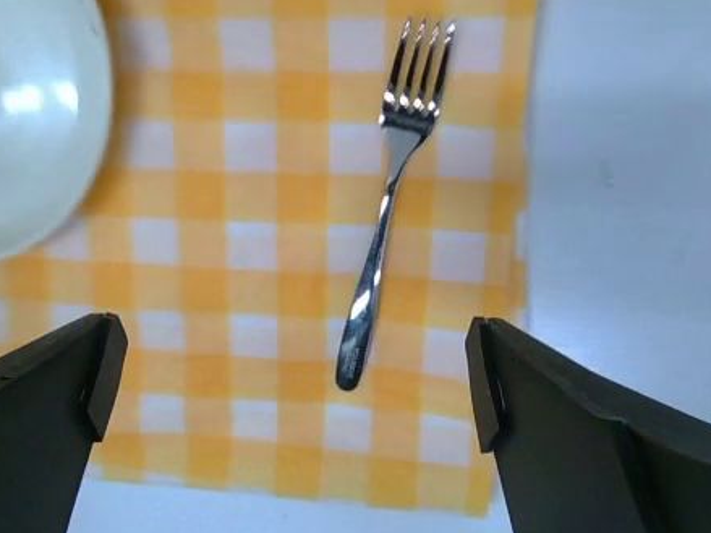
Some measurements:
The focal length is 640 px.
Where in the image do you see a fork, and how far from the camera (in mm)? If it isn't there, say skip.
(404, 141), 304 millimeters

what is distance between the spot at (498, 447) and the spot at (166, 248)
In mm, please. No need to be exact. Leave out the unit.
237

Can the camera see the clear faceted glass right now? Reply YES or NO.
NO

